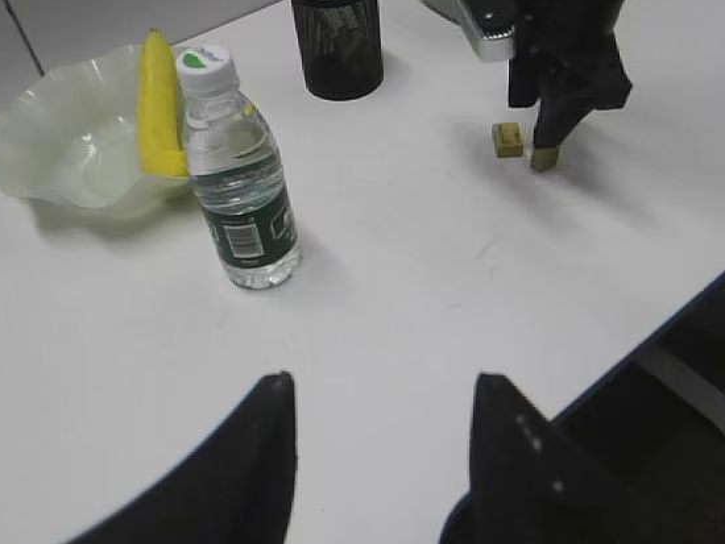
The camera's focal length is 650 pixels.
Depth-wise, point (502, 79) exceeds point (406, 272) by 0.147 meters.
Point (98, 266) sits 0.498 meters from the camera.
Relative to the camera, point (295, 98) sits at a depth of 0.626 meters.
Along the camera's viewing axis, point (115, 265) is 0.497 meters out.
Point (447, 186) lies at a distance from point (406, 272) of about 0.096 meters.
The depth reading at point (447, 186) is 0.521 meters.
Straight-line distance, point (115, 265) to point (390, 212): 0.215 meters.
